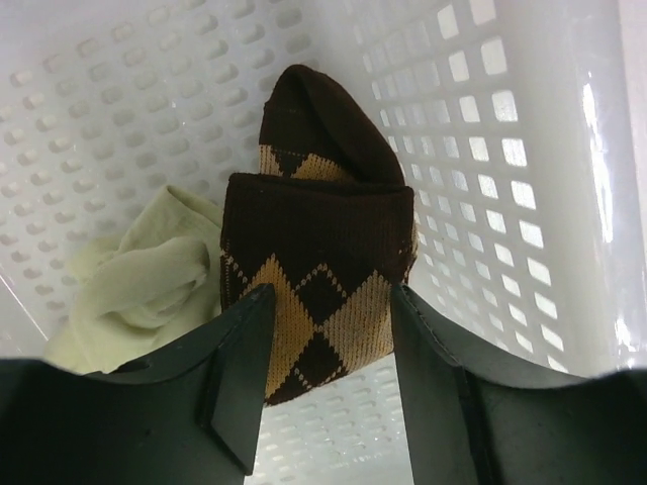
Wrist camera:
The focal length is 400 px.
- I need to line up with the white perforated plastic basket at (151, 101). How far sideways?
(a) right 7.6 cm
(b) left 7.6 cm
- b
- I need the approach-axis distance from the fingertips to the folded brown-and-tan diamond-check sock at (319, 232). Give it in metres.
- 0.012 m
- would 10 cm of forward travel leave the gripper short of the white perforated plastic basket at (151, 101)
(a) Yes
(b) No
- b
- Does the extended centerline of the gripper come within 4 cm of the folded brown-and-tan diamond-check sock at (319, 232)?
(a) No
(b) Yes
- b
